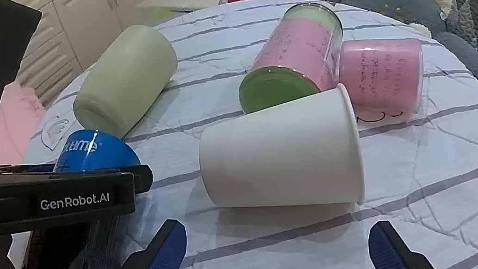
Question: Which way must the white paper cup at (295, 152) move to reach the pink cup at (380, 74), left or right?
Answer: Right.

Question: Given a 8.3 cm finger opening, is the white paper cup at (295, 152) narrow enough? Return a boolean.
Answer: True

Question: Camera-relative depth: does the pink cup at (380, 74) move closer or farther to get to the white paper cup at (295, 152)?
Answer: Closer.

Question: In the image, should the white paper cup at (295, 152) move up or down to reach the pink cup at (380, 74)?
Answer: Up.

